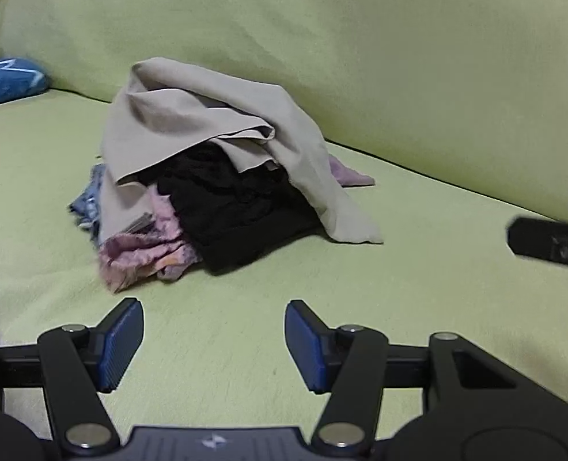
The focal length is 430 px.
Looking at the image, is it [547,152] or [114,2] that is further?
[114,2]

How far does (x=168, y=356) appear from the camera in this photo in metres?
0.330

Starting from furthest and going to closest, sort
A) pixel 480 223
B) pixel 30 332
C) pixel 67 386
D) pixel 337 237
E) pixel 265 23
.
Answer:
1. pixel 265 23
2. pixel 480 223
3. pixel 337 237
4. pixel 30 332
5. pixel 67 386

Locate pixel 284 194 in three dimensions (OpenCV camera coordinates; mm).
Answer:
(1, -43, 508)

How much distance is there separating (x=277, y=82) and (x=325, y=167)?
15.38 inches

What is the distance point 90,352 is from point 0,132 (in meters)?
0.817

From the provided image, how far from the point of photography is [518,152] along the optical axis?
26.52 inches

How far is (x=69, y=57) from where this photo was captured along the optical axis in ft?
3.200

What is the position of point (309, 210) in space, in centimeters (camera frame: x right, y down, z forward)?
(3.0, -2.4, 52.0)

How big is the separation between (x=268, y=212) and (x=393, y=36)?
1.464 feet

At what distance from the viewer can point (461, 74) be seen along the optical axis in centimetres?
67.3

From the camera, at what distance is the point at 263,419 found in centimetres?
29.1

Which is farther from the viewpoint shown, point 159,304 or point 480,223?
point 480,223

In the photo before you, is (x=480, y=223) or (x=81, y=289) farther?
(x=480, y=223)

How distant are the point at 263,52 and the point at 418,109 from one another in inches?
12.98

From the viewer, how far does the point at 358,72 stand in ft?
2.496

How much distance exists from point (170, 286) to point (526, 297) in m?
0.413

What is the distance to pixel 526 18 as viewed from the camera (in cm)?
57.9

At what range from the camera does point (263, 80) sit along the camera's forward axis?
33.57 inches

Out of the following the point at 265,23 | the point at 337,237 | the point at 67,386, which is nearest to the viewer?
the point at 67,386

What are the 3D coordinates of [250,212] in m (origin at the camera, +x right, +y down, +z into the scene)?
(-0.036, -0.020, 0.473)

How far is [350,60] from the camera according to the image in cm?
76.1

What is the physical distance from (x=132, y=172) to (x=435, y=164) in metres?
0.551
